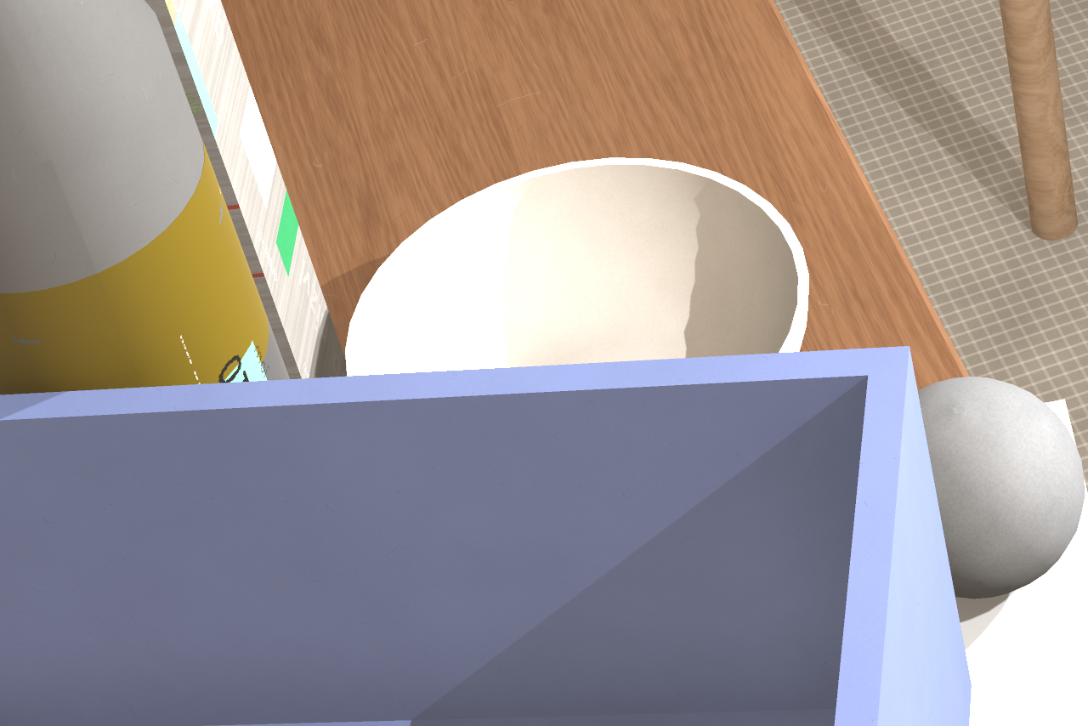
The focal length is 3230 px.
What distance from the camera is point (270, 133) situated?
1.05 metres

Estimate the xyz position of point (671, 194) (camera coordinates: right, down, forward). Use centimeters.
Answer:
(3.7, -4.9, 93.0)

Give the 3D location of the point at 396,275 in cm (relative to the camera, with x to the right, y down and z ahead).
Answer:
(-4.2, -2.5, 92.2)

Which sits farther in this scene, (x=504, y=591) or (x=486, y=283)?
(x=486, y=283)

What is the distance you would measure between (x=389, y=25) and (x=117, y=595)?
0.31 m

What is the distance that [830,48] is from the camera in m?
2.13

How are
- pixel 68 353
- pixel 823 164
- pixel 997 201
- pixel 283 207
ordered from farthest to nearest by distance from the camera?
pixel 997 201
pixel 823 164
pixel 283 207
pixel 68 353

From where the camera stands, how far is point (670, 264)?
93.5 cm

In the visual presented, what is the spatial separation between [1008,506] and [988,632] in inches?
1.75

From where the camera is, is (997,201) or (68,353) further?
(997,201)

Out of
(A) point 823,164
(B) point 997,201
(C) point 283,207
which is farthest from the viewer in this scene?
(B) point 997,201

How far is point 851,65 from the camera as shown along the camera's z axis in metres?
2.12

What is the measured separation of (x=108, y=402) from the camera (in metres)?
0.78

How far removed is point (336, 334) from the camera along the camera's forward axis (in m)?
0.94

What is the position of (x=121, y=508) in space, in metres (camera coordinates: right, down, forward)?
(-0.105, 0.036, 0.801)

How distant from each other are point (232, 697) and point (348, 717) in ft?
0.10

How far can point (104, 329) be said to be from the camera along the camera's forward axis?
2.559 ft

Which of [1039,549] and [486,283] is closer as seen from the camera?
[1039,549]

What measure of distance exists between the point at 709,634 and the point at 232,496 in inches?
4.85

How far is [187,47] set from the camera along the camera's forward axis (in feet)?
2.69

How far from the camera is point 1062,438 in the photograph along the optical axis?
0.81 metres

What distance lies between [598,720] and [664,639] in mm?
36

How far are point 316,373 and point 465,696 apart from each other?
0.396 feet
